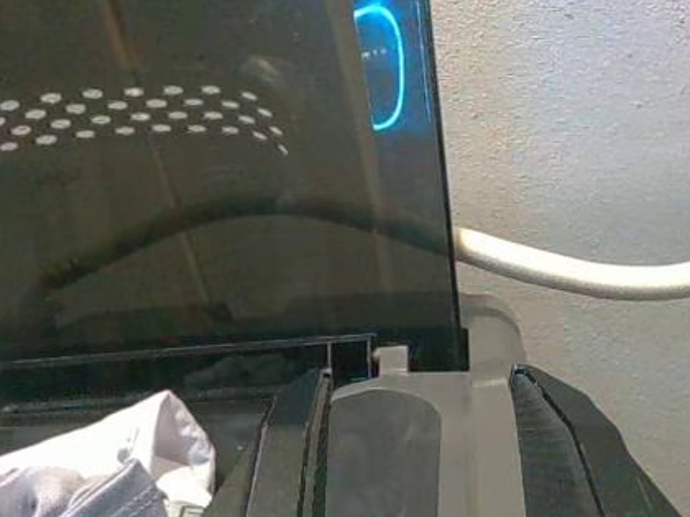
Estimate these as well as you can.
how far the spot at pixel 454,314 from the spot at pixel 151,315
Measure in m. 0.173 meters
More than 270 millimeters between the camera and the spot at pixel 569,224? Yes
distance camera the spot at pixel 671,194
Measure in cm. 49.2 centimeters
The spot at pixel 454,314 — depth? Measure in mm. 324 millimeters
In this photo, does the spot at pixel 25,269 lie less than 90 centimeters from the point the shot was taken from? Yes
